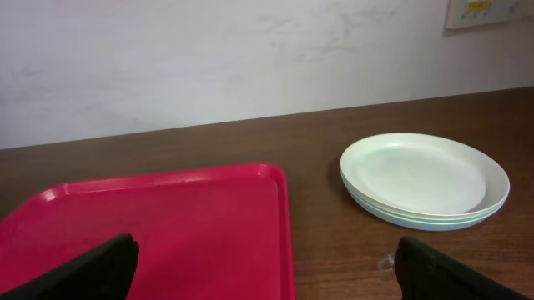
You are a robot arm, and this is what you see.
TCP approach distance the tray seen at (167,233) ... 19.1 cm
